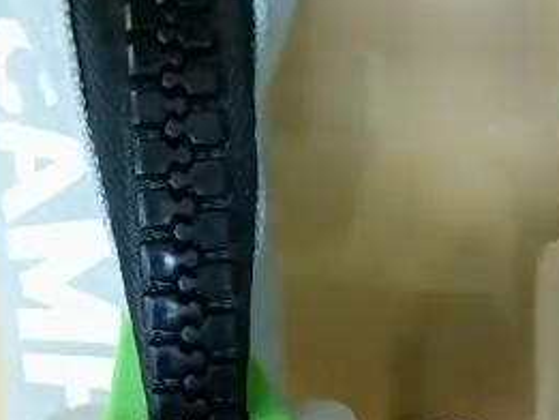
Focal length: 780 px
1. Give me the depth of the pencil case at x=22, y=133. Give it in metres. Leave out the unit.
0.144
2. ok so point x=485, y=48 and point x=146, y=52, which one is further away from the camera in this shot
point x=485, y=48
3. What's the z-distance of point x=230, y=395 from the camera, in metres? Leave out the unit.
0.113
